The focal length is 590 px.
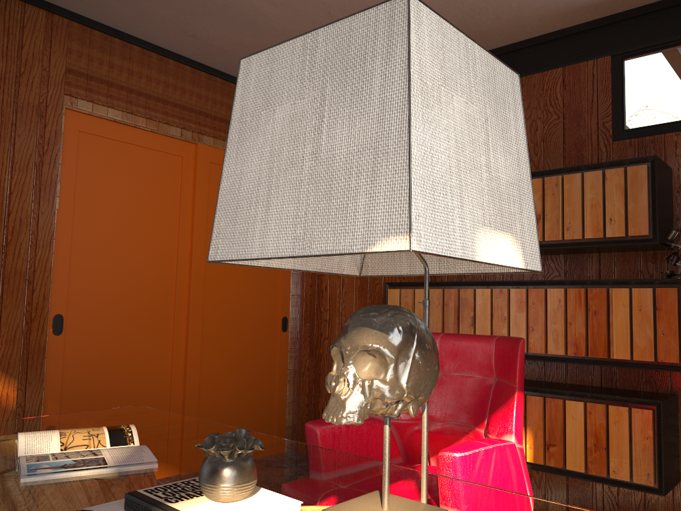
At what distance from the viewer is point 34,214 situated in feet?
9.74

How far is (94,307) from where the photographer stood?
10.6ft

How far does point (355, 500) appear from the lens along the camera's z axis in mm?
814

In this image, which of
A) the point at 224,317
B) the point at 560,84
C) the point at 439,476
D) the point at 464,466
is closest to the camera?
the point at 439,476

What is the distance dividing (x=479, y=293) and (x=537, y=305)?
1.02ft

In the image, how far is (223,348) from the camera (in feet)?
12.7

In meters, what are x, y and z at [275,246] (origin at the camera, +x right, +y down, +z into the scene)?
(-0.07, -0.01, 0.68)

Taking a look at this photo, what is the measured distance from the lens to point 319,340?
417 centimetres

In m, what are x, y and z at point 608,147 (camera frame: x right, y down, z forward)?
(1.36, -0.55, 3.00)

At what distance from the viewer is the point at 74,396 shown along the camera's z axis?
3.14 m

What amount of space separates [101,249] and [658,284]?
2804 millimetres

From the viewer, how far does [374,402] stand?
721 millimetres

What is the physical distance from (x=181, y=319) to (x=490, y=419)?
2210mm

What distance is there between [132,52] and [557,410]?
2.99 meters

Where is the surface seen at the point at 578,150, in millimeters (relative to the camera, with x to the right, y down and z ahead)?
(1249, -554, 3099)

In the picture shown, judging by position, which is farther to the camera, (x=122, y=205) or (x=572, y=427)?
(x=122, y=205)

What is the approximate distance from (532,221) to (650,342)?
6.78 ft

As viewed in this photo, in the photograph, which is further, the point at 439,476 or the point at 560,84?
the point at 560,84

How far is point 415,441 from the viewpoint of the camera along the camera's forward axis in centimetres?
224

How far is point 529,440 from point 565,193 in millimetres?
1189

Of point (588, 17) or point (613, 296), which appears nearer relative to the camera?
point (613, 296)

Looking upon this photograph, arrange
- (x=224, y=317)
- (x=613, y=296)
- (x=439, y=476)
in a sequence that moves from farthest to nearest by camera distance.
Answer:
1. (x=224, y=317)
2. (x=613, y=296)
3. (x=439, y=476)

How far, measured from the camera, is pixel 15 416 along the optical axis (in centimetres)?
286
